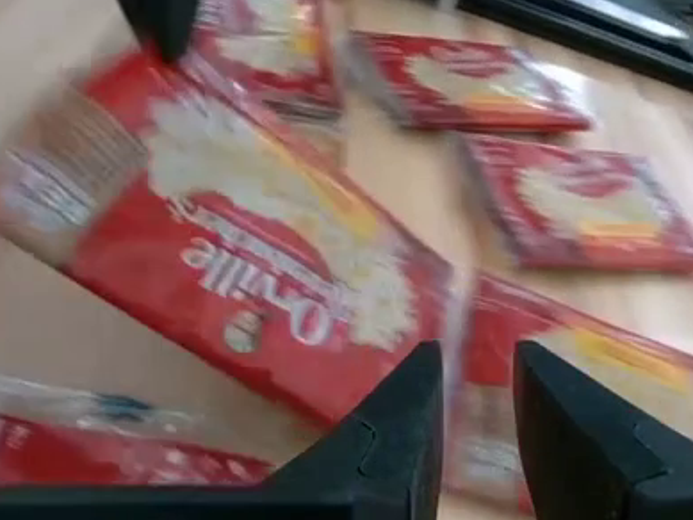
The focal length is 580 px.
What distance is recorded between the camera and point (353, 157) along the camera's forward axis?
1.067 feet

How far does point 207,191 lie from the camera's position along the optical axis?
18.0cm

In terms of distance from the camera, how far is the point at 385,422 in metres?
0.072

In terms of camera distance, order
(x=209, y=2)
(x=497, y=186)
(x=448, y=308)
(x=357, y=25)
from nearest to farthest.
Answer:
(x=448, y=308) < (x=497, y=186) < (x=209, y=2) < (x=357, y=25)

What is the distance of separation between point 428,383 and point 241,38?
309 millimetres

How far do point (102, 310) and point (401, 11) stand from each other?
0.356 meters

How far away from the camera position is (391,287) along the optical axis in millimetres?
220

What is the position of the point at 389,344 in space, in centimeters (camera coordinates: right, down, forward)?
(1.6, 3.0, 20.7)

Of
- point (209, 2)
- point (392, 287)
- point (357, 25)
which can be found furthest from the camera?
point (357, 25)

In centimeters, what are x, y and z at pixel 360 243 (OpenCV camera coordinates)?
(0.6, -0.6, 21.7)

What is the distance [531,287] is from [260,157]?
16.5cm

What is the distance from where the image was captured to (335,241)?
208mm

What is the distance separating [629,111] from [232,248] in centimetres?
43.3

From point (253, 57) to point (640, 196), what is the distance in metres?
0.254

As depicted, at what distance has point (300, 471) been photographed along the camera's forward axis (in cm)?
6.1

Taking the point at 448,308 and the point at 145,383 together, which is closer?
the point at 145,383

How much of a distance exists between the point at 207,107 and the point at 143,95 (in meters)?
0.020

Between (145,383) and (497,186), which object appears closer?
(145,383)

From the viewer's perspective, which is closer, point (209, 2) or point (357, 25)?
point (209, 2)

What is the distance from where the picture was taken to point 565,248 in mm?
303

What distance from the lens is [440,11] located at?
493 mm

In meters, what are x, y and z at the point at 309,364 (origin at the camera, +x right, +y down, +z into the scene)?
(-0.011, 0.032, 0.181)

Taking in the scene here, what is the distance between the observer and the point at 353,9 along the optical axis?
0.447 meters
